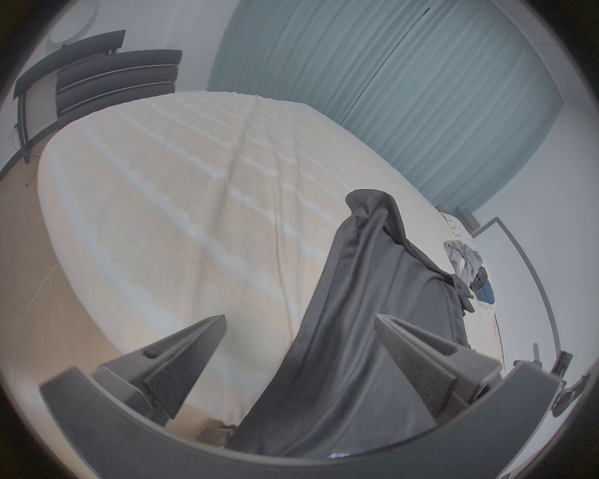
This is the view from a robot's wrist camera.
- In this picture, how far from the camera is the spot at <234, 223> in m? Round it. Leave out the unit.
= 0.16
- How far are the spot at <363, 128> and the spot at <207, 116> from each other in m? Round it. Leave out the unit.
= 1.44
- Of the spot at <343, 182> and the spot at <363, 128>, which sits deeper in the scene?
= spot at <363, 128>
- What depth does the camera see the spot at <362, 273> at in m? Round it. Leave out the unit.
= 0.20
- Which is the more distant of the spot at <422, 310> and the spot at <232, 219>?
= spot at <422, 310>
